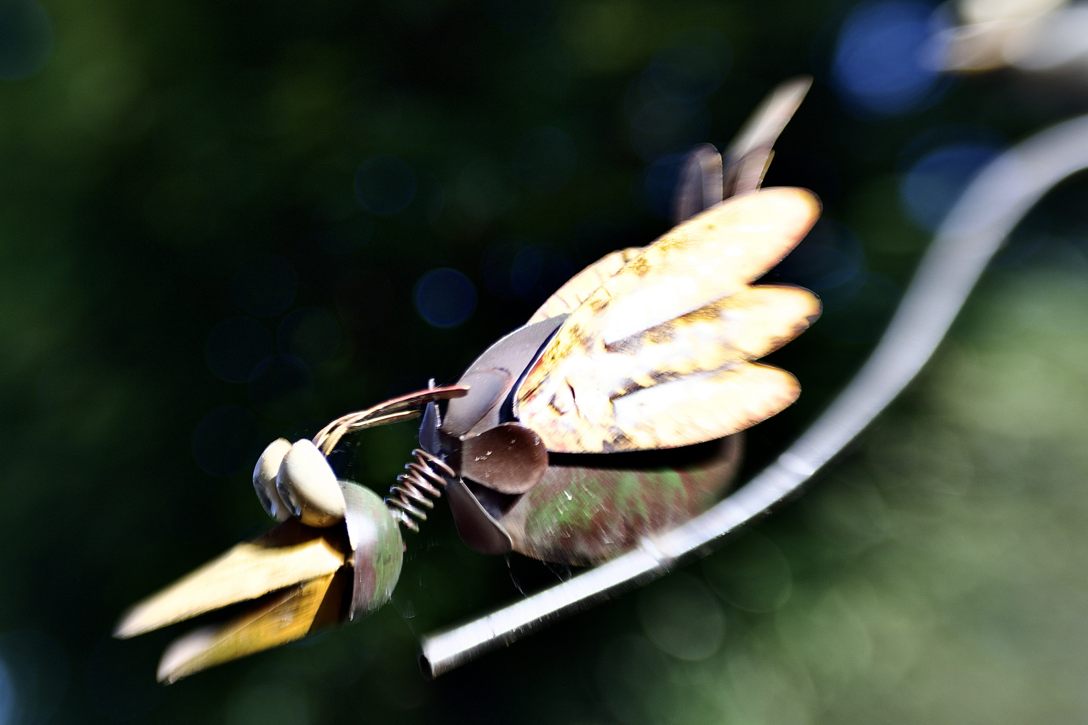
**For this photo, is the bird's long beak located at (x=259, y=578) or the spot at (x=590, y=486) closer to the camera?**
The bird's long beak located at (x=259, y=578).

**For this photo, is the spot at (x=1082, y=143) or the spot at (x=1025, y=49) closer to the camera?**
The spot at (x=1025, y=49).

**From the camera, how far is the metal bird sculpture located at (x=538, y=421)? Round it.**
27 centimetres.

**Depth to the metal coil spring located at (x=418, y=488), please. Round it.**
27 centimetres.

